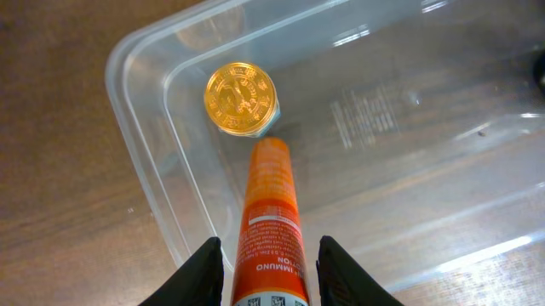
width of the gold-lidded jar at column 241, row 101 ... 3.9 cm
